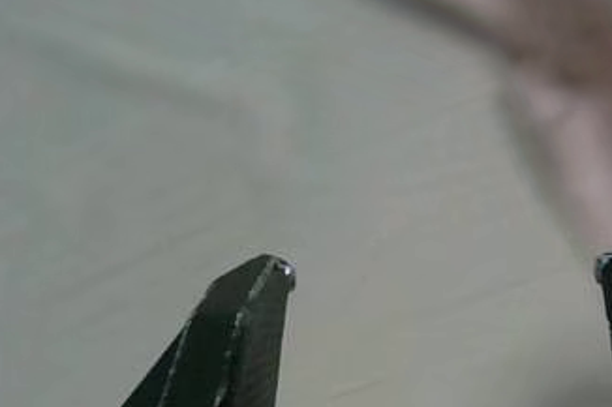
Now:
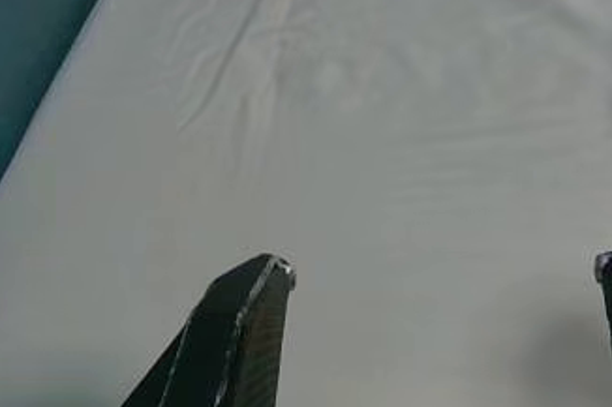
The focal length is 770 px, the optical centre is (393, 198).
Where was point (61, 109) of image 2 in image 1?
out of view
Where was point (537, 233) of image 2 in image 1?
hidden
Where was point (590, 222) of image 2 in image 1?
hidden
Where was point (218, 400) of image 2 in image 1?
on the gripper
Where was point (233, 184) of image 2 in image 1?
out of view
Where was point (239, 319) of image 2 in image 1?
on the gripper
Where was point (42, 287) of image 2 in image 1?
out of view
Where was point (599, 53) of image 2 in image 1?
[228, 133]
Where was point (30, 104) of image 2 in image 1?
out of view
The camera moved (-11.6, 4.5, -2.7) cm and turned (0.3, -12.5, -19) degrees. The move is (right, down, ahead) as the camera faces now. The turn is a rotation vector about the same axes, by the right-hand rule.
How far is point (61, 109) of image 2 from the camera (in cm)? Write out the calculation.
In image 1: out of view, so can't triangulate
Depth by eye ≈ 53.0 cm
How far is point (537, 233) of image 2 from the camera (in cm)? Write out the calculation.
In image 1: hidden, so can't triangulate
Depth by eye ≈ 43.5 cm
